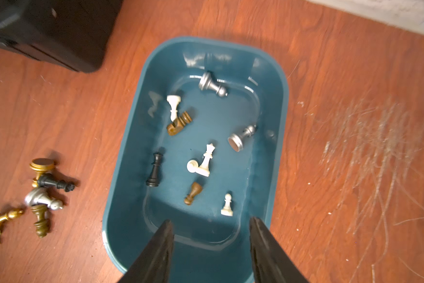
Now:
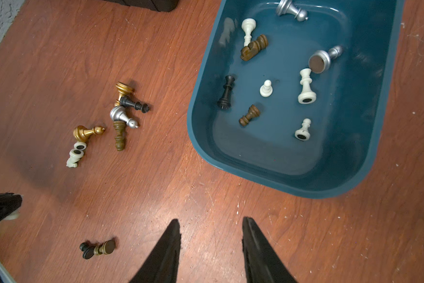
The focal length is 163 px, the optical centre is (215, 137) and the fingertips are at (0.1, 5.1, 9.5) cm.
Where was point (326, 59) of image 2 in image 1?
[238, 143]
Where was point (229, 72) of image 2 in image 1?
[157, 146]
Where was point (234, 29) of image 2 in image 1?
[161, 99]
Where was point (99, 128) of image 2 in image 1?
[15, 212]
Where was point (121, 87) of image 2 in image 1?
[36, 168]
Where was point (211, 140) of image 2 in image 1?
[143, 222]
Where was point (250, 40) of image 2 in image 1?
[176, 115]
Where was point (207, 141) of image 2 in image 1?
[136, 227]
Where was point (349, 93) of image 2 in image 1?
[261, 168]
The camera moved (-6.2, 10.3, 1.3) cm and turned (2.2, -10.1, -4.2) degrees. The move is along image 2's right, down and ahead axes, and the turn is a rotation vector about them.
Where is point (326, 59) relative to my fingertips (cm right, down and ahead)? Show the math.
Same point in image 1: (238, 143)
Lens distortion: small
Corrected for the turn = (238, 143) rotated by (-2.2, 10.1, 4.2) degrees = (268, 153)
Parallax in y = 153 − 59 = 94 px
Pixels from centre = 153 − 137 = 16 px
Depth = (focal length × move down − pixels from centre × move ahead) / parallax = (163 × 10.3 − 16 × 1.3) / 94 = (1678.9 − 20.8) / 94 = 1658.1 / 94 = 17.6 cm
Right of the camera ≈ 12.1 cm
Down from the camera ≈ -7.9 cm
Offset = (right, down, depth) − fingertips = (12.1, -7.9, 17.6) − (0.1, 5.1, 9.5) = (12.0, -13.0, 8.1) cm
Between the fingers? no
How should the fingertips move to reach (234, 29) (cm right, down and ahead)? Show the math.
Same point in image 1: (161, 99)
Lens distortion: small
Corrected for the turn = (161, 99) rotated by (-2.2, 10.1, 4.2) degrees = (194, 104)
Parallax in y = 104 − 29 = 75 px
Pixels from centre = 104 − 137 = -33 px
Depth = (focal length × move down − pixels from centre × move ahead) / parallax = (163 × 10.3 − (-33) × 1.3) / 75 = (1678.9 − (-42.9)) / 75 = 1721.8 / 75 = 23.0 cm
Right of the camera ≈ 2.8 cm
Down from the camera ≈ -14.3 cm
Offset = (right, down, depth) − fingertips = (2.8, -14.3, 23.0) − (0.1, 5.1, 9.5) = (2.7, -19.4, 13.5) cm
Between the fingers? no
